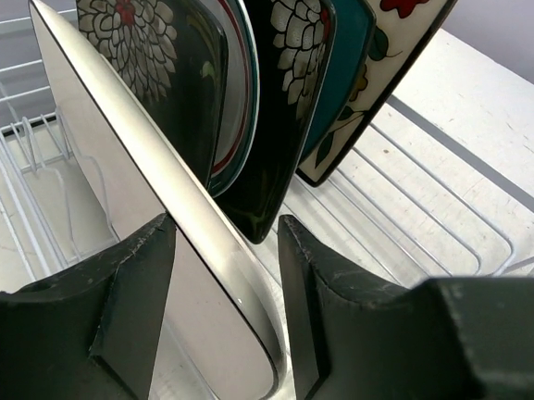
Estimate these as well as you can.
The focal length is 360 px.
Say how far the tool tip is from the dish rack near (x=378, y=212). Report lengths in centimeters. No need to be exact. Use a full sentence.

Right now, the dish rack near (x=378, y=212) is 28cm from the gripper tips.

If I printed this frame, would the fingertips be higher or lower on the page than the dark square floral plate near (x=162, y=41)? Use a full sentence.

The fingertips are lower in the frame.

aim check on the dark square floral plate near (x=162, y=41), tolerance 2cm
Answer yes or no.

no

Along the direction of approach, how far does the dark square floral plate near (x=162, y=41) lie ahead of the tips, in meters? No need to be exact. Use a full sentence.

Measured along the approach axis, the fingertips are short of the dark square floral plate near (x=162, y=41) by 0.14m.

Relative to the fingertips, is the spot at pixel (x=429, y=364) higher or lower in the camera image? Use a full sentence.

The spot at pixel (x=429, y=364) is lower in the camera image.

